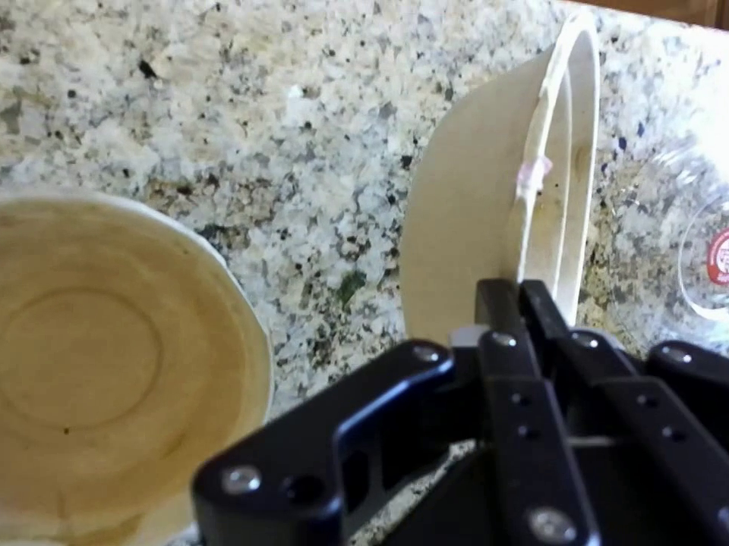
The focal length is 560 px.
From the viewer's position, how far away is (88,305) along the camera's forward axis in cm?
34.0

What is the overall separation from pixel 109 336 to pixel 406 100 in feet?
0.80

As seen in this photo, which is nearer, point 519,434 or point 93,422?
point 519,434

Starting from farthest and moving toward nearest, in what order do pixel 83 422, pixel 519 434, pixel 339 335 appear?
pixel 339 335, pixel 83 422, pixel 519 434

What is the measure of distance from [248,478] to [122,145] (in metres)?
0.30

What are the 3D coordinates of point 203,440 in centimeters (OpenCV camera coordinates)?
(-9.7, 10.1, 34.7)

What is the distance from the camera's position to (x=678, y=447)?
8.2 centimetres

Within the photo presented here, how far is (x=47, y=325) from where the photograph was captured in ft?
1.10

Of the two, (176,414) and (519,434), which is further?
(176,414)

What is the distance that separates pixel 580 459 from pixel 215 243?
1.006 ft

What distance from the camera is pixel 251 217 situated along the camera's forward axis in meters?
0.37

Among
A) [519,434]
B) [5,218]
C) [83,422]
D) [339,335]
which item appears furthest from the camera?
[339,335]

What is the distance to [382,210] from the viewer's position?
39.4 centimetres

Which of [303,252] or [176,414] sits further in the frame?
[303,252]

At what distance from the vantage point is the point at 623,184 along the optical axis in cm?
45.9

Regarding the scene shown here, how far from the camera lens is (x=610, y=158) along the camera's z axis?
45.0 centimetres

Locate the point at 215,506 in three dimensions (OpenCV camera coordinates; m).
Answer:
(-0.021, 0.033, 0.081)

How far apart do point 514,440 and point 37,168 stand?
1.071 feet

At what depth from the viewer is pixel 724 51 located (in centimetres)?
46.8

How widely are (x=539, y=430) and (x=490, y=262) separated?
92mm

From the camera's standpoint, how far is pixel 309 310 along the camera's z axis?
39.0 cm

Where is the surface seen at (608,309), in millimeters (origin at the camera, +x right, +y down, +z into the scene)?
(217, 32, 478)

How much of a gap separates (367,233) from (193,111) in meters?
0.13
